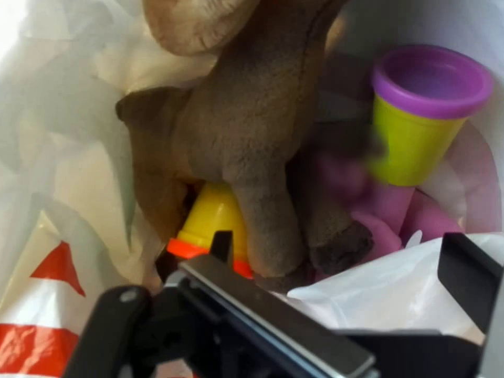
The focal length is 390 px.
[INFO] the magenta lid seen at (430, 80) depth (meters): 0.170
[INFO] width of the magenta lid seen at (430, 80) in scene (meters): 0.046
